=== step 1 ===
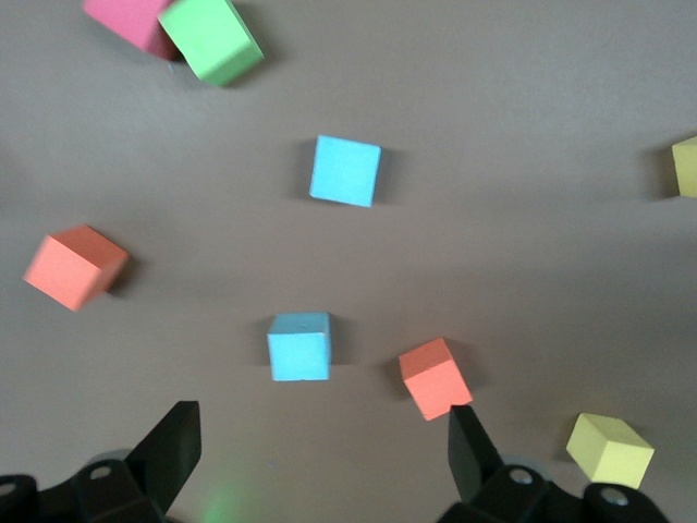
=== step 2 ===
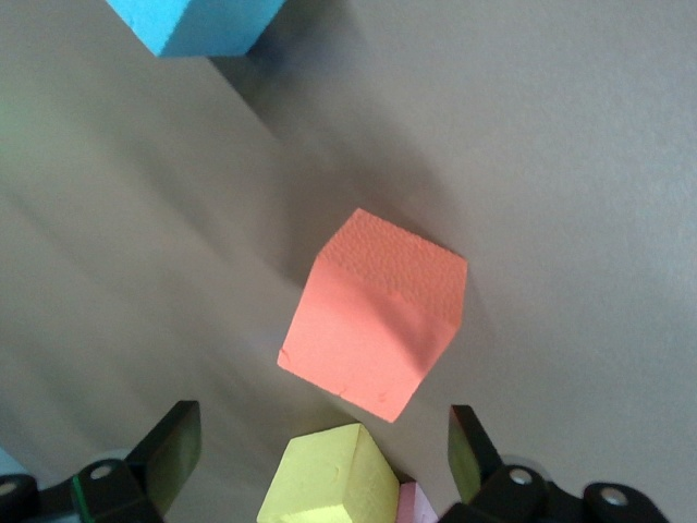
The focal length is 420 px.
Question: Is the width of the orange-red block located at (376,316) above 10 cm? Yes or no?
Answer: no

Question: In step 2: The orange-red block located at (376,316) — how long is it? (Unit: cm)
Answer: roughly 8.3 cm

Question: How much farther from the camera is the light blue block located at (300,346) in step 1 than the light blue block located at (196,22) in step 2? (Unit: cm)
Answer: 32.6 cm

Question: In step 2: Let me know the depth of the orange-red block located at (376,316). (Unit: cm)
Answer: roughly 16.3 cm

